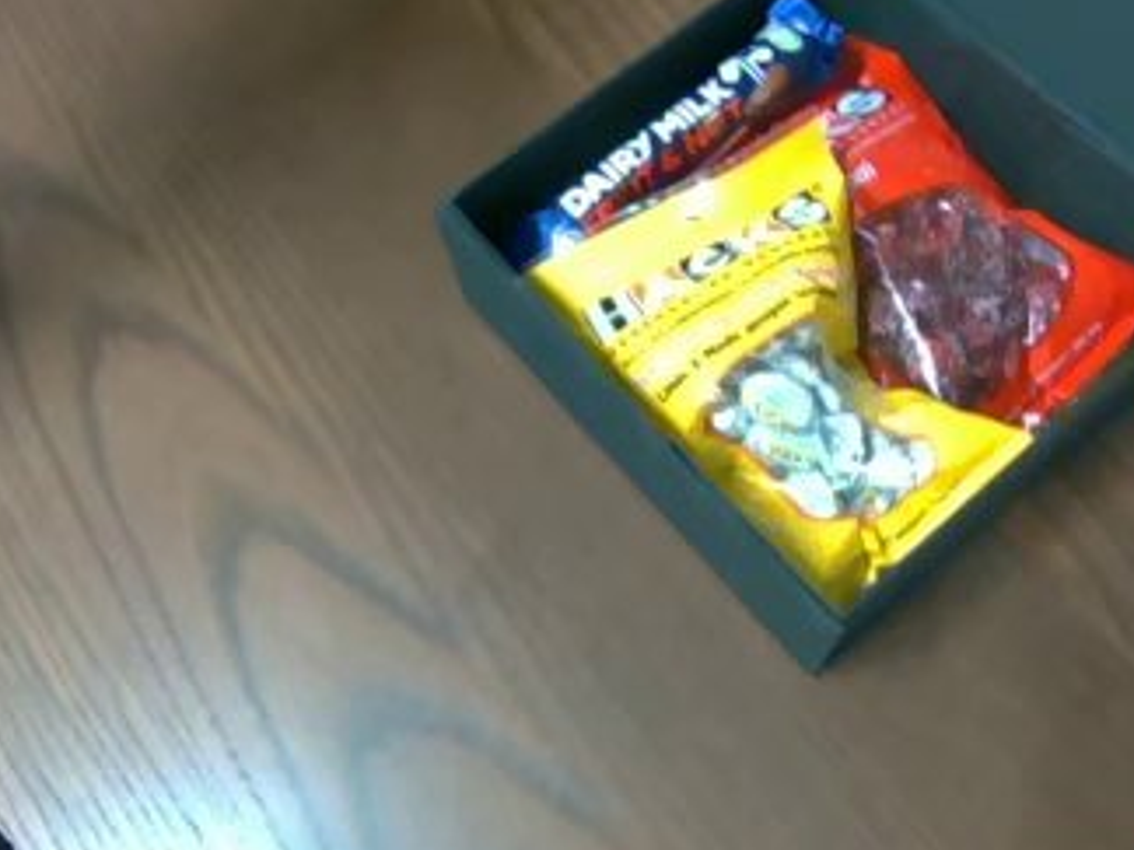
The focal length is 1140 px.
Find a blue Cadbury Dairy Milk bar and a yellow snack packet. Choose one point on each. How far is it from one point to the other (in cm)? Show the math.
Blue Cadbury Dairy Milk bar: at (764, 82), depth ~ 40.8 cm
Yellow snack packet: at (701, 292), depth ~ 37.6 cm
Offset in the image plane ~ 8.6 cm
Depth offset = 40.8 - 37.6 = 3.2 cm
Straight-line distance = sqrt(offset in the image plane**2 + depth offset**2) = sqrt(8.6**2 + 3.2**2) = 9.2 cm
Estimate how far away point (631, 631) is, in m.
0.417
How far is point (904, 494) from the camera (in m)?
0.365
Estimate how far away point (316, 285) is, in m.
0.476
